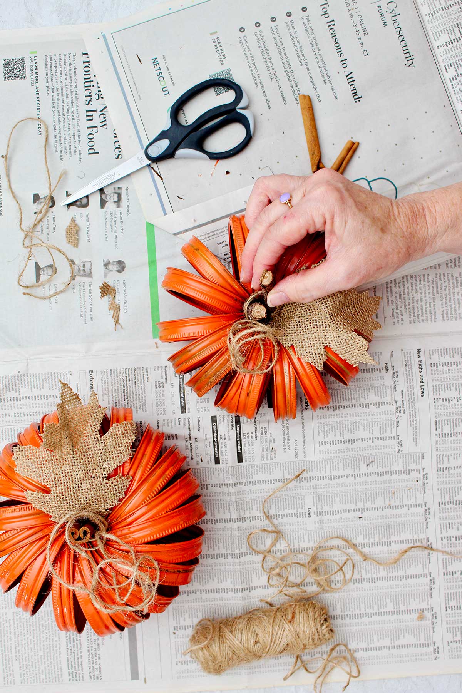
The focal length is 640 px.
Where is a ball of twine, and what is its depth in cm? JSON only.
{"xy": [260, 635], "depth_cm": 56.2}
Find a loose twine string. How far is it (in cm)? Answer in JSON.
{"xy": [34, 226], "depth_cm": 59.6}
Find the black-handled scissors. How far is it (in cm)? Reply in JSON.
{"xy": [184, 136], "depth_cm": 58.1}
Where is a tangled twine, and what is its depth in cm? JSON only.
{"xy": [117, 564], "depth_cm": 49.0}
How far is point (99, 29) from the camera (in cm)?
59.4
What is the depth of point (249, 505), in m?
0.590
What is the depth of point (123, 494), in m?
0.503
